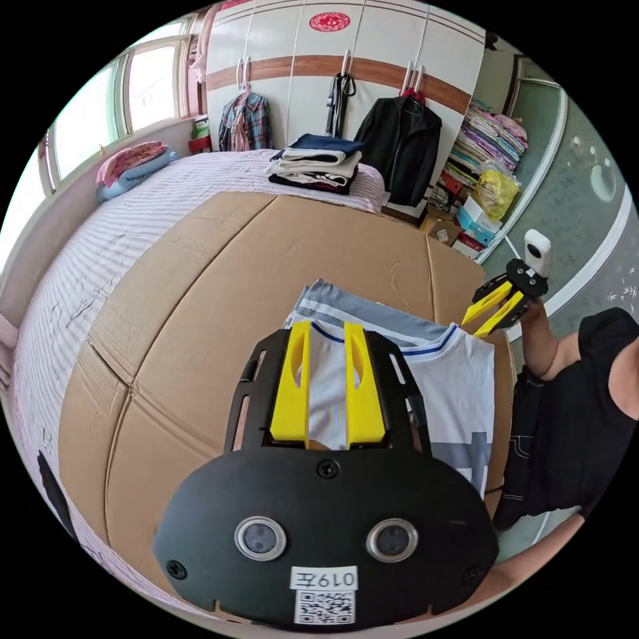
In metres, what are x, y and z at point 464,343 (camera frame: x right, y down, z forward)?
(0.333, 0.044, 0.363)

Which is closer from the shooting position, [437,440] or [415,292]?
[437,440]

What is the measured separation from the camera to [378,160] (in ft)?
4.68

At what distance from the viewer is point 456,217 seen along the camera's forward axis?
187.3 cm

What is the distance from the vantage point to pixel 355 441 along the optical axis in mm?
61

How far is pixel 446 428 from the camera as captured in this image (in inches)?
11.43

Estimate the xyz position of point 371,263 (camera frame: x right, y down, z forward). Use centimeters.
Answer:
(13.5, -16.7, 48.8)

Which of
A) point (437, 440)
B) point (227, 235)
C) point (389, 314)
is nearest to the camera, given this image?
point (437, 440)

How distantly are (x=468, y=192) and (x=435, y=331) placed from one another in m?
2.65

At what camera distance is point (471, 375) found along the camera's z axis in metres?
0.35

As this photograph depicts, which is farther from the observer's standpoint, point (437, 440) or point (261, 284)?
point (261, 284)

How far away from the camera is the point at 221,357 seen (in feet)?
1.07

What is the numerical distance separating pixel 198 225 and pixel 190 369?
1.692ft

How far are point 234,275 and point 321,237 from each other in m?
0.27

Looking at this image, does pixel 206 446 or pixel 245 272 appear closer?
pixel 206 446

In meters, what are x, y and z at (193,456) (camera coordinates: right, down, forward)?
(-0.224, 0.229, 0.231)

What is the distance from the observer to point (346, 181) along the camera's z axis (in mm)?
672

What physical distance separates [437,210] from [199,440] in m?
2.92

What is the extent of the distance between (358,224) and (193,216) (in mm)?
625

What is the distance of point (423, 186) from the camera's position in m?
1.49

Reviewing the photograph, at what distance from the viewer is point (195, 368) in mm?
308

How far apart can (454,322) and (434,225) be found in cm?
200.6

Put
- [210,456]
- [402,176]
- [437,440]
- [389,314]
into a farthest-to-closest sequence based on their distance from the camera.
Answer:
[402,176] > [389,314] > [437,440] > [210,456]
